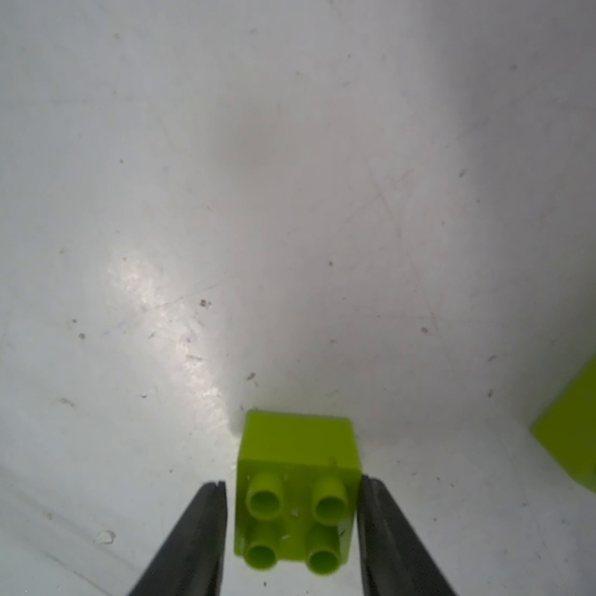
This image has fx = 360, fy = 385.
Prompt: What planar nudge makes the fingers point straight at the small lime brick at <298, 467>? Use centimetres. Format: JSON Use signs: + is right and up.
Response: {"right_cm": 0.1, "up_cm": 1.3}

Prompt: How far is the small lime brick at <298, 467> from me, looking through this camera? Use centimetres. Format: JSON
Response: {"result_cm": 8.9}

